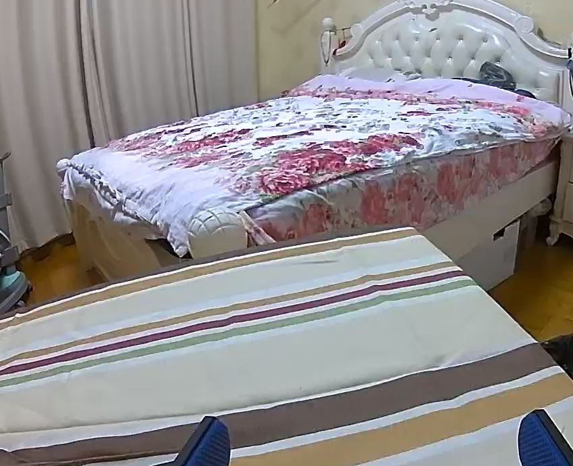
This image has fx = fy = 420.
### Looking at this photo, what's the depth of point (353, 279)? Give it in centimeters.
40.3 centimeters.

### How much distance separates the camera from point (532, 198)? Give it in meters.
1.471 meters.

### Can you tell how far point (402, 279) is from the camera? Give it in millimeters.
388 millimeters.

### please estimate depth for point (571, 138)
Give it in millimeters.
1438 millimeters.

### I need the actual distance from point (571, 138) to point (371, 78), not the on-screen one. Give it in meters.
1.267 meters.

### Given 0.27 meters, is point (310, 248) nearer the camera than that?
Nope.

